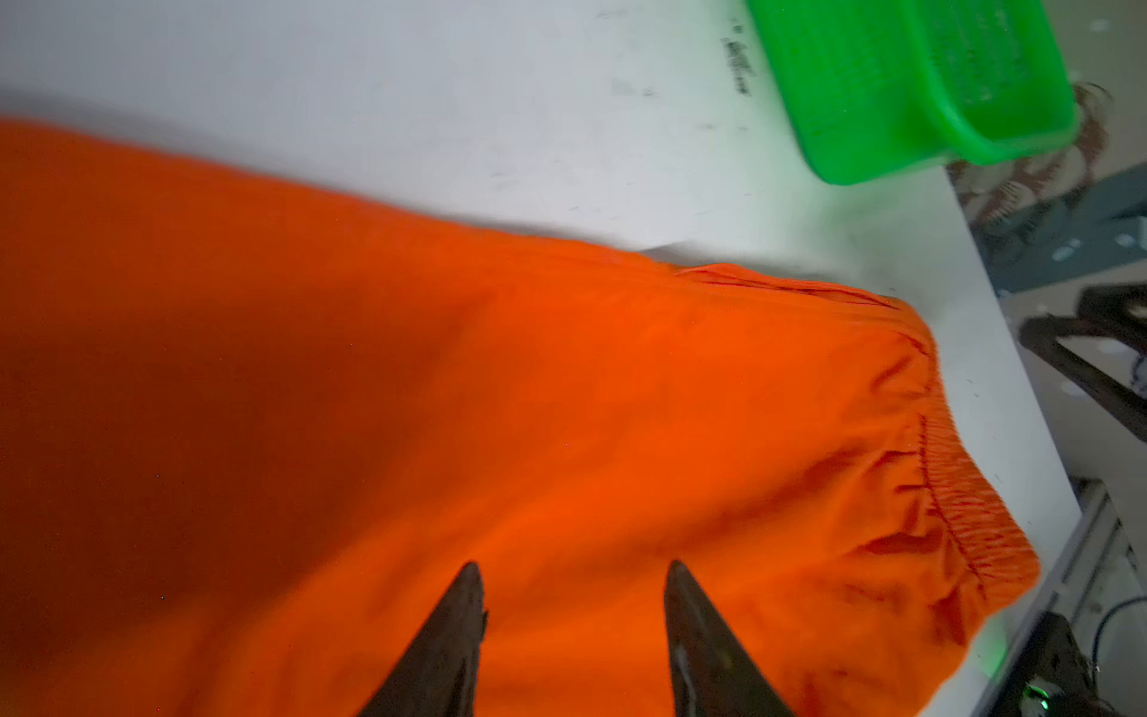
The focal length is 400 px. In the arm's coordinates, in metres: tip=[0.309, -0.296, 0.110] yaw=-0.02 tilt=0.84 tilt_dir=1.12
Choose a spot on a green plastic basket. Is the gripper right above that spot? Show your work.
Green plastic basket: at (914, 83)
Going straight down, the gripper lands at: (487, 537)
Gap right in the image ≈ 0.224 m
Gap up in the image ≈ 0.230 m
Image right, in the arm's axes = (cos(yaw), sin(yaw)) = (cos(-0.02), sin(-0.02)) = (1.000, -0.020)
Image up, in the arm's axes = (-sin(yaw), cos(yaw)) = (0.020, 1.000)
Move = gap right × image right + gap up × image up = 0.224 × (1.000, -0.020) + 0.230 × (0.020, 1.000) = (0.229, 0.226) m
Target = tip + move = (0.309, -0.296) + (0.229, 0.226) = (0.538, -0.070) m
Length of the move = √(0.229² + 0.226²) = 0.322 m
Lined up (within 0.02 m)? 0.322 ≥ 0.02, so no
